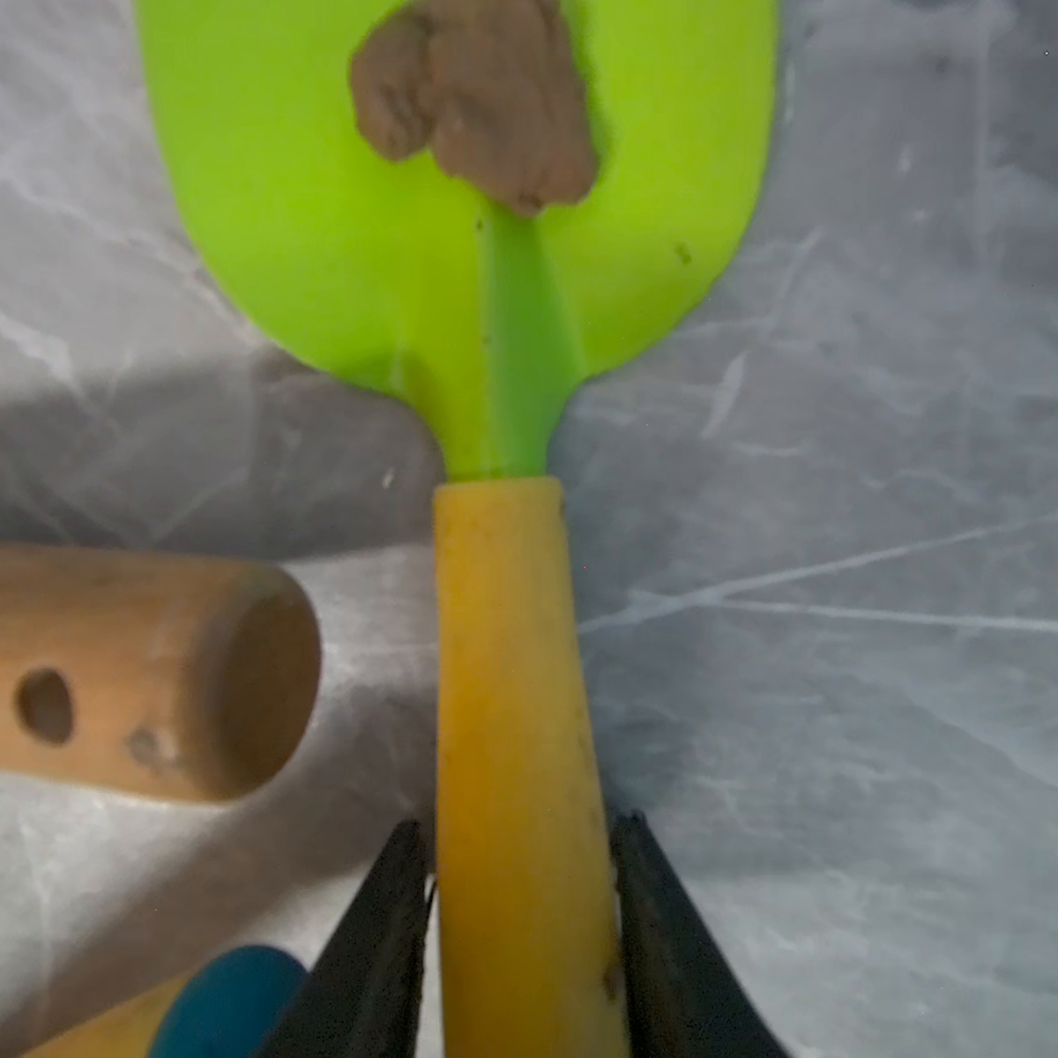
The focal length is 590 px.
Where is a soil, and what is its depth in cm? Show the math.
Location: (474, 90)
Edges: (354, 108), (588, 108)
Size in the image = 588 − 354 = 234 px
True size ≈ 2.8 cm
Depth = focal length × true size / size in the image = 590 × 2.8 / 234 = 7.1 cm
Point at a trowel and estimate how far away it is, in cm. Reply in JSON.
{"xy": [454, 275], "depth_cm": 7.5}
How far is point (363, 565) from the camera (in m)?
0.088
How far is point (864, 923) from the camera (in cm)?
10.3
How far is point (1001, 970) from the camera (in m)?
0.106
